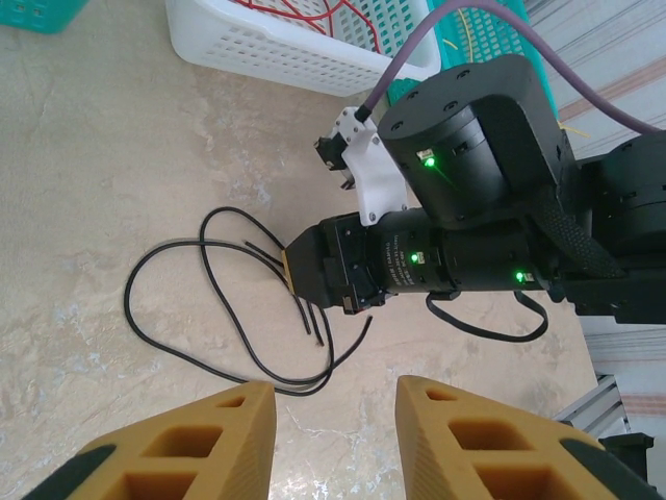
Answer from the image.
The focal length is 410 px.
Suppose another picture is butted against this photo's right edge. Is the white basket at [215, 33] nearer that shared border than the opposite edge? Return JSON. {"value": "no"}
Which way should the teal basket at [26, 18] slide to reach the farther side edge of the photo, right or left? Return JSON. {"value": "right"}
